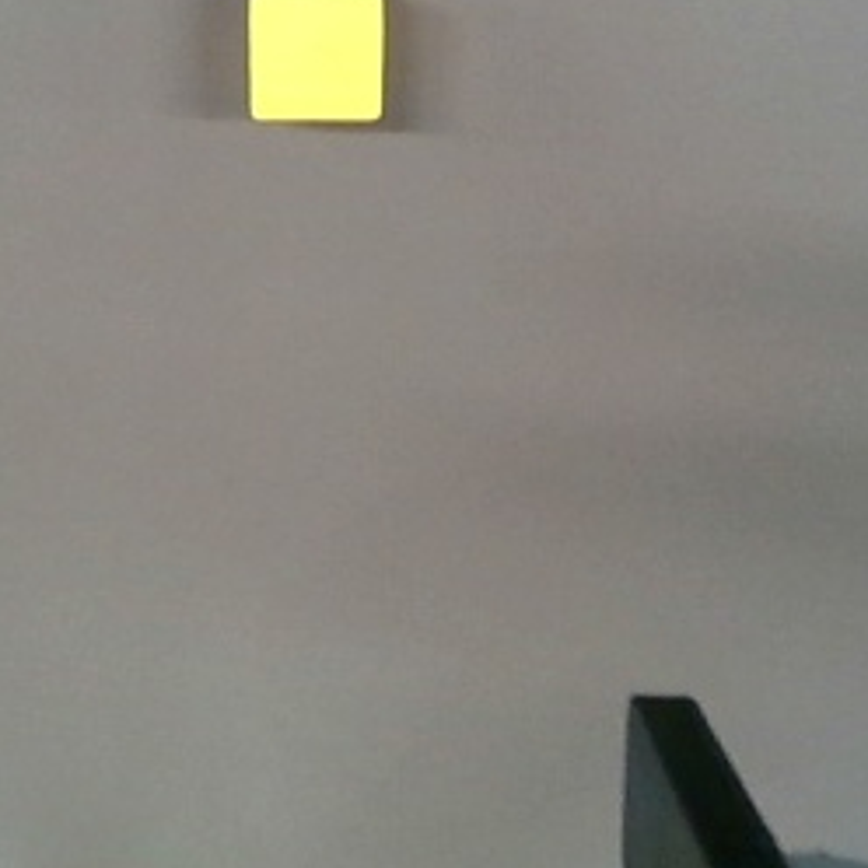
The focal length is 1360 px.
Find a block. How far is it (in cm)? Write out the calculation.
Position in the image: (316, 29)
Edges: (250, 50), (383, 50)
Apparent size = 383 - 250 = 133 px
Physical size ≈ 4.9 cm
Depth = focal length × physical size / apparent size = 1360 × 4.9 / 133 = 50.1 cm
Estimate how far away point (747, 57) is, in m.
0.548
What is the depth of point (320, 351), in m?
0.585
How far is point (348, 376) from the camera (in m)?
0.587
